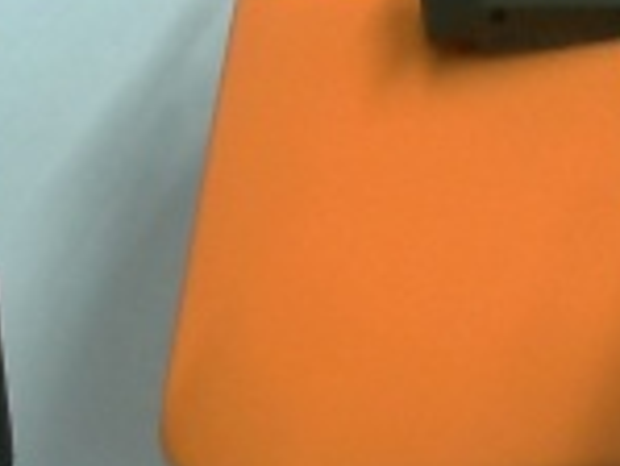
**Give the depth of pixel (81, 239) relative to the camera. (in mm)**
approximately 242 millimeters

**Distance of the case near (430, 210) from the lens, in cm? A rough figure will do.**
approximately 14 centimeters

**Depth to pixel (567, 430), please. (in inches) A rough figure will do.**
approximately 4 inches

